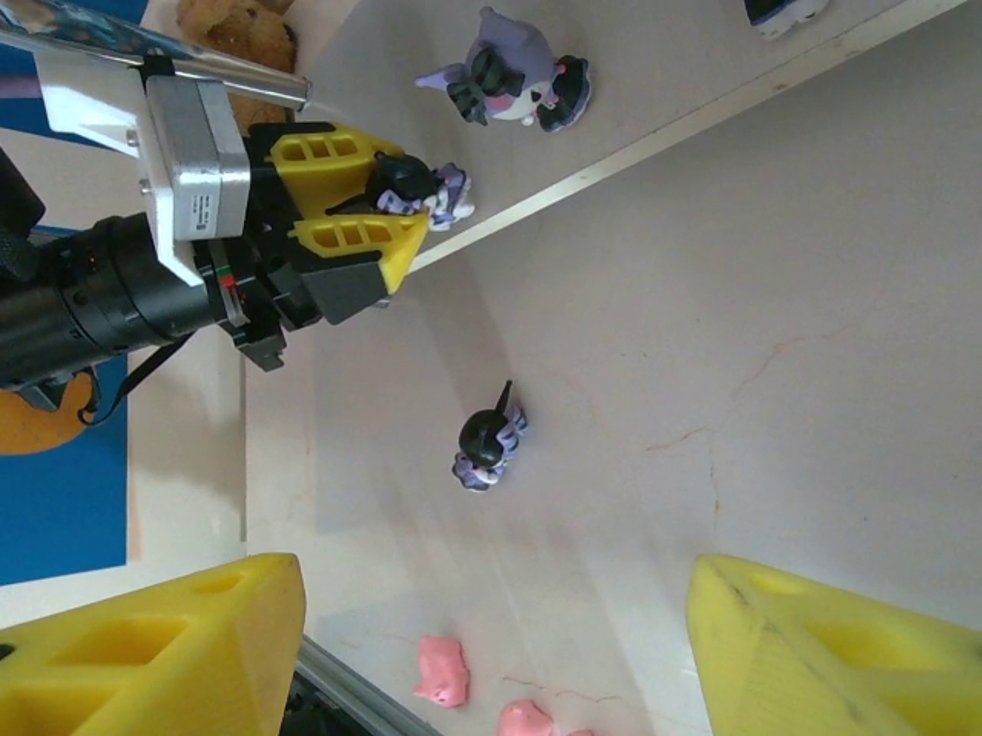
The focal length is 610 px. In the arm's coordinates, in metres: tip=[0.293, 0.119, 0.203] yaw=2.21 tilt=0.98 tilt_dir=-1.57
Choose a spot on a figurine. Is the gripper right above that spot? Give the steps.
Figurine: pixel (513, 77)
Going straight down, the gripper lands at: (901, 479)
Gap right in the image ≈ -0.089 m
Gap up in the image ≈ 0.146 m
Image right, in the arm's axes = (cos(yaw), sin(yaw)) = (cos(2.21), sin(2.21)) = (-0.597, 0.803)
Image up, in the arm's axes = (-sin(yaw), cos(yaw)) = (-0.803, -0.597)
Move = gap right × image right + gap up × image up = -0.089 × (-0.597, 0.803) + 0.146 × (-0.803, -0.597) = (-0.064, -0.159) m
Target = tip + move = (0.293, 0.119) + (-0.064, -0.159) = (0.229, -0.040) m
Length of the move = √((-0.064)² + (-0.159)²) = 0.171 m
Lined up (within 0.02 m)? 0.171 ≥ 0.02, so no
